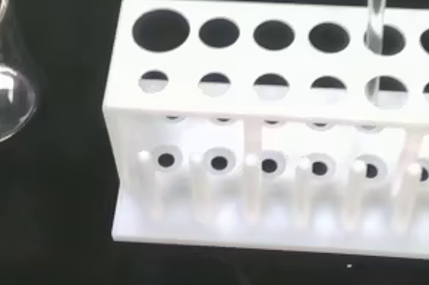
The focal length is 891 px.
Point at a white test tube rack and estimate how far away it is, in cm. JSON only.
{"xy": [338, 123], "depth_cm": 43.3}
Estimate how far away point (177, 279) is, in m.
0.475
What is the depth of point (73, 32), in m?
0.576
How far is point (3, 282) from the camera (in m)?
0.475
